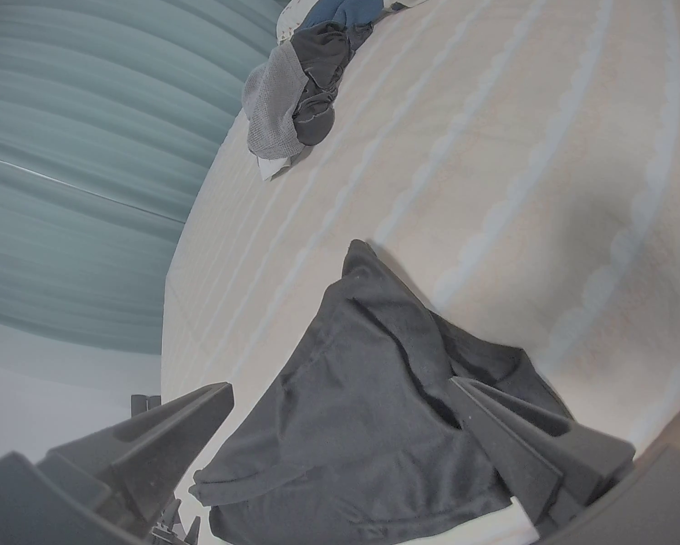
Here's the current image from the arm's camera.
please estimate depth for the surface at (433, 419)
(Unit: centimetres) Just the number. 12.1
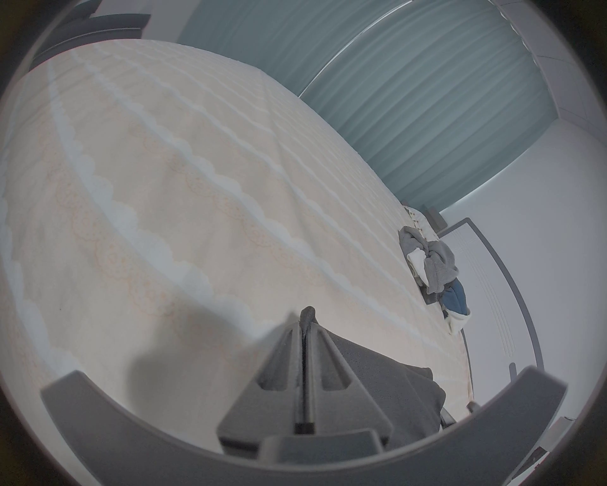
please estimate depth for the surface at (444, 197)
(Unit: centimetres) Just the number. 126.7
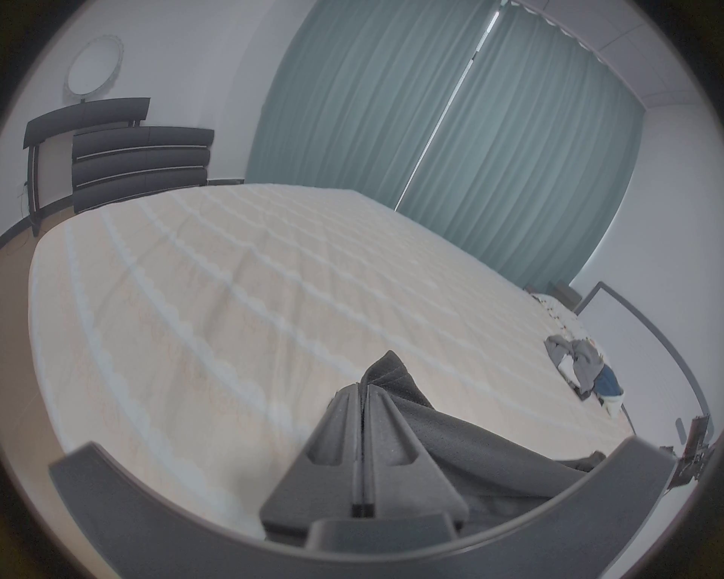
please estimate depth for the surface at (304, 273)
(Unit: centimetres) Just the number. 27.9
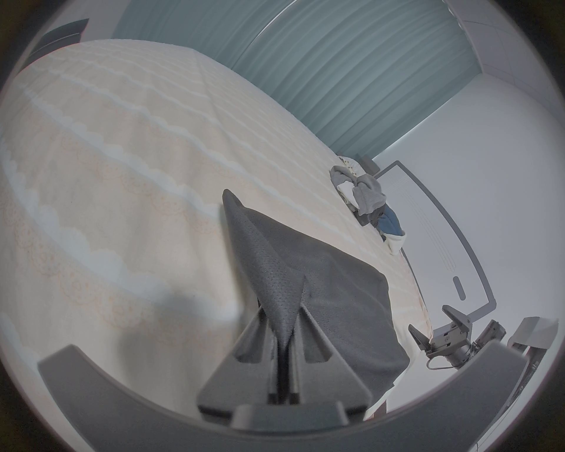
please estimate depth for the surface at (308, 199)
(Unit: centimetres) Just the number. 26.8
